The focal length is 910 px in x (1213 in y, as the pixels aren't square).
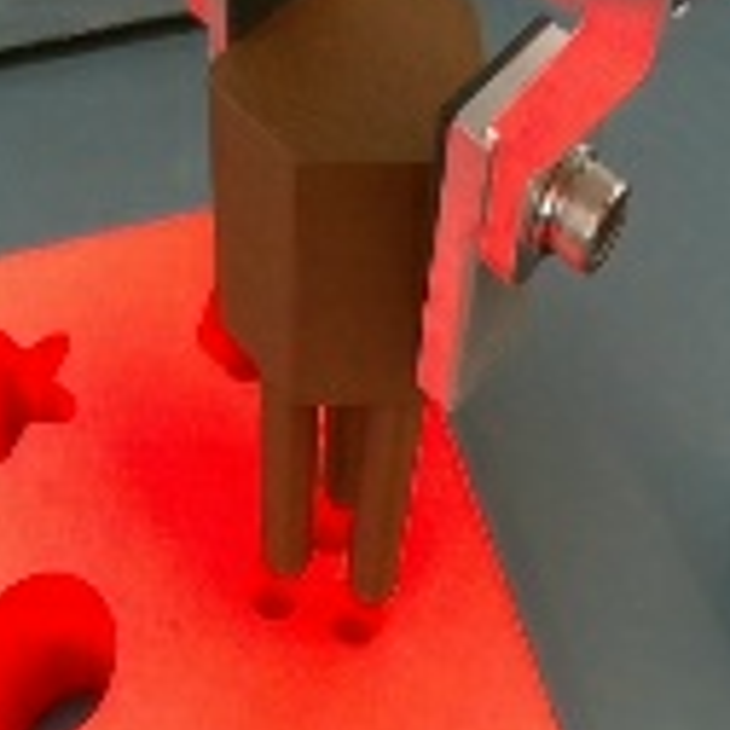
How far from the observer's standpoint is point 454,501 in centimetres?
23.7

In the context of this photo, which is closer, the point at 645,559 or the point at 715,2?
the point at 645,559

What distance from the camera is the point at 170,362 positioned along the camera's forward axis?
0.26 meters

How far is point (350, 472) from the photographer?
0.641ft

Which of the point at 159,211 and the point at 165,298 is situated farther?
the point at 159,211

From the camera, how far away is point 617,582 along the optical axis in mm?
288

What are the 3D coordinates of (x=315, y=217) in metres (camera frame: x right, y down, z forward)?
(-0.007, -0.015, 0.128)

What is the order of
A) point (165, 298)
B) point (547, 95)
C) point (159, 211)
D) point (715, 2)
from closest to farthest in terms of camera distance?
point (547, 95) → point (165, 298) → point (159, 211) → point (715, 2)

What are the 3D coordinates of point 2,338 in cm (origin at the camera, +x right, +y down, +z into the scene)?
(-10.6, -0.6, 26.0)

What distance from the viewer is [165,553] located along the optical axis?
224 mm

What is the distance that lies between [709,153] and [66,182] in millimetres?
271

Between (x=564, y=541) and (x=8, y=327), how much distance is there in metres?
0.18

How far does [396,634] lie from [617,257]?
0.623ft

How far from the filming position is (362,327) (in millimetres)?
142

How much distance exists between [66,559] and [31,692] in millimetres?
39

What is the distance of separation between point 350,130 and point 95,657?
6.15 inches

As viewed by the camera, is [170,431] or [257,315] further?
[170,431]

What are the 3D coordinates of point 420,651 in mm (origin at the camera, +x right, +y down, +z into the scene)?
(13, 51, 214)

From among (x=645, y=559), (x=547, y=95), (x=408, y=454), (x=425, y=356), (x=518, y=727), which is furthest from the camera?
(x=645, y=559)

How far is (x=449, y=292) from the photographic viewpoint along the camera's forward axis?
12.2 cm

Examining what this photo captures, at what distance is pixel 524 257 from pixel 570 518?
196 millimetres

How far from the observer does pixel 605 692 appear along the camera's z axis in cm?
26.8

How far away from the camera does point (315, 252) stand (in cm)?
13.2
